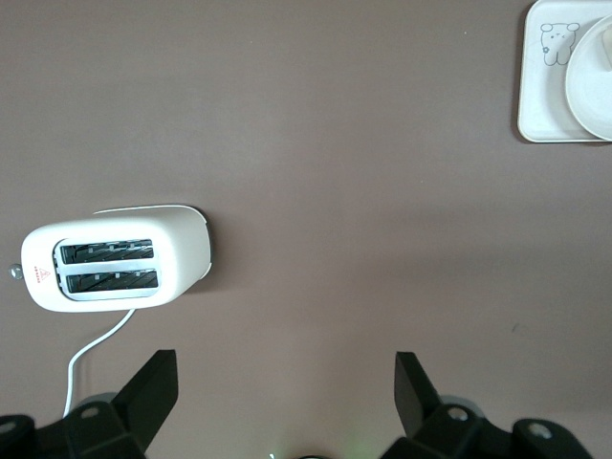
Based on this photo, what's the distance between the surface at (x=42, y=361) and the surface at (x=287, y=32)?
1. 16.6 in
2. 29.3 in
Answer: 2
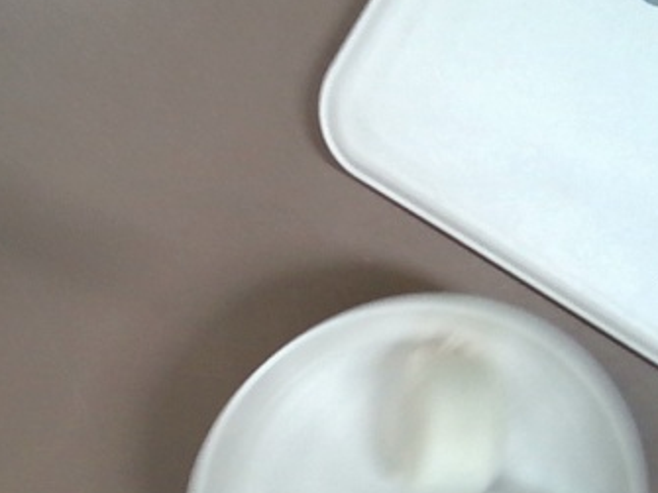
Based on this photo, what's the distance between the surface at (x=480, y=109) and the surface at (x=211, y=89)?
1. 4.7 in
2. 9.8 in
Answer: 1
